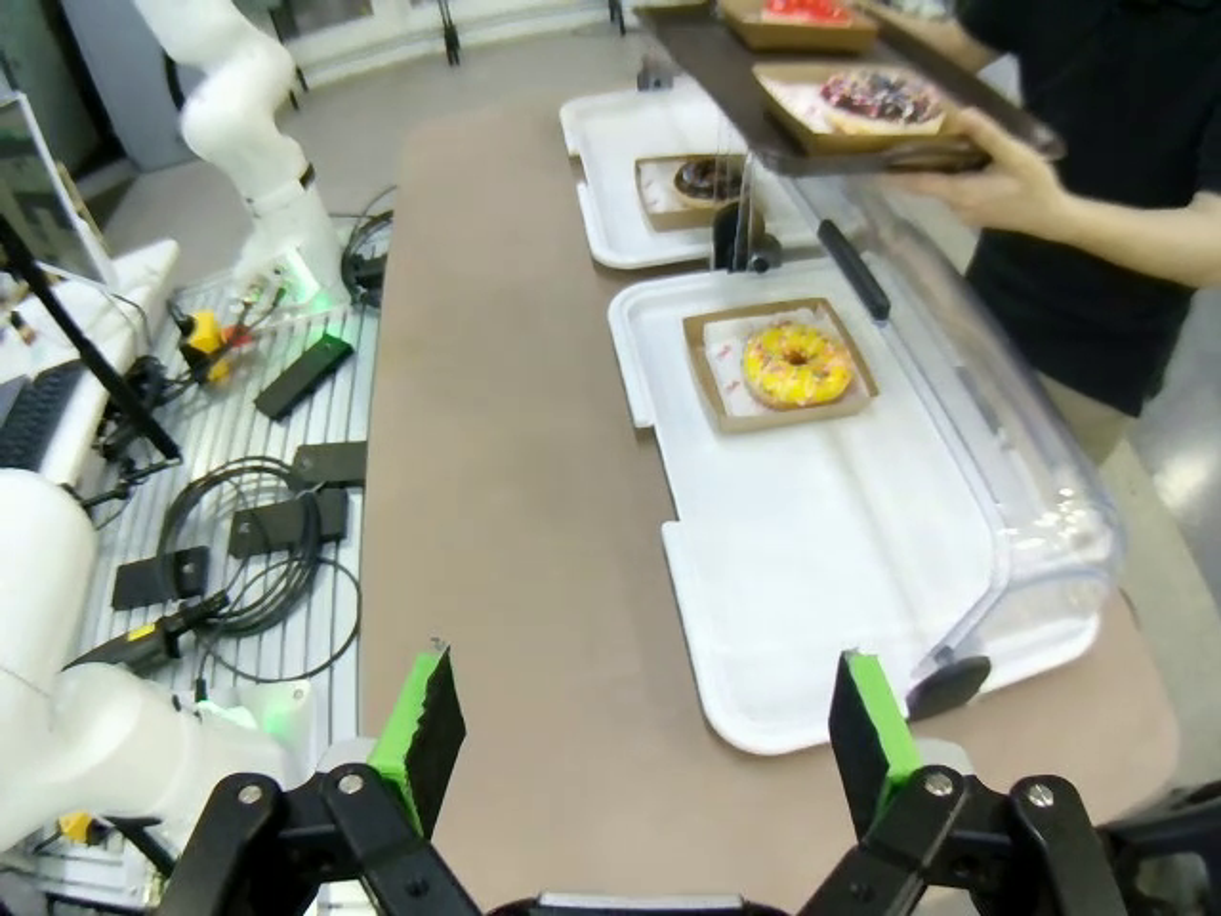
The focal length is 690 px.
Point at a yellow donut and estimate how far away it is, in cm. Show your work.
Position in the image: (796, 365)
Edges: (743, 366), (853, 366)
Span in the image = 853 − 743 = 110 px
True span ≈ 9.7 cm
Depth = focal length × true span / span in the image = 690 × 9.7 / 110 = 60.8 cm
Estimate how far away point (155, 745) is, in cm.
39.3
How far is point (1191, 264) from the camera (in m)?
0.40
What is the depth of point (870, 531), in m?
0.51
